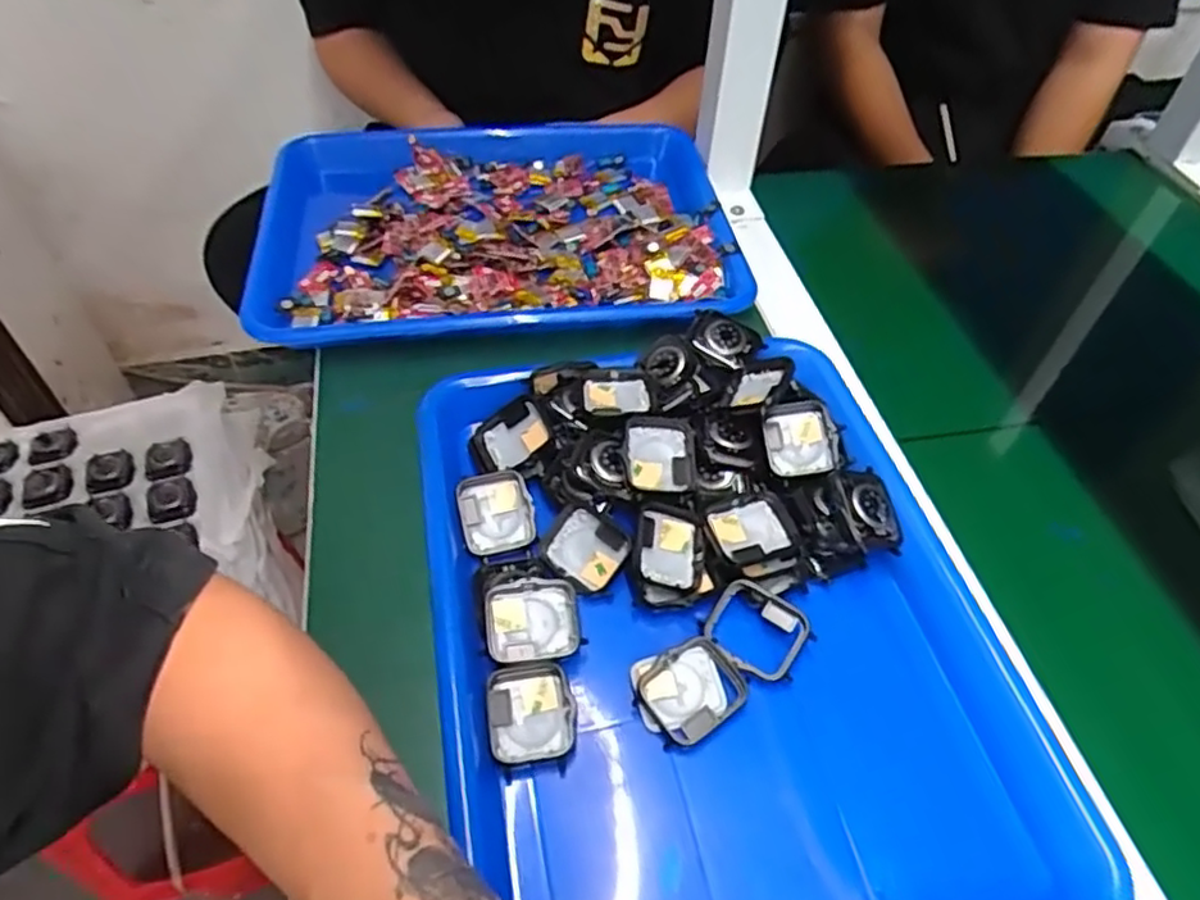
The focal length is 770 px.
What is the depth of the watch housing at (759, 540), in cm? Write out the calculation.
Edge pixels: (715, 548), (794, 524)
Actual size ≈ 4.2 cm
Apparent size = √((794 - 715)² + (548 - 524)²) = 83 px
Distance from the camera = focal length · actual size / apparent size = 770 · 4.2 / 83 = 39.0 cm
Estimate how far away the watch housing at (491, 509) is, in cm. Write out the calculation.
Edge pixels: (490, 473), (506, 553)
Actual size ≈ 4.4 cm
Apparent size = √((506 - 490)² + (553 - 473)²) = 82 px
Distance from the camera = focal length · actual size / apparent size = 770 · 4.4 / 82 = 41.3 cm
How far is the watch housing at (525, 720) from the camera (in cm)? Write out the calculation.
Edge pixels: (530, 663), (530, 763)
Actual size ≈ 4.4 cm
Apparent size = 763 - 663 = 100 px
Distance from the camera = focal length · actual size / apparent size = 770 · 4.4 / 100 = 33.9 cm
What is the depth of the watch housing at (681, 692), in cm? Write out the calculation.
Edge pixels: (642, 719), (739, 670)
Actual size ≈ 4.9 cm
Apparent size = √((739 - 642)² + (719 - 670)²) = 109 px
Distance from the camera = focal length · actual size / apparent size = 770 · 4.9 / 109 = 34.6 cm
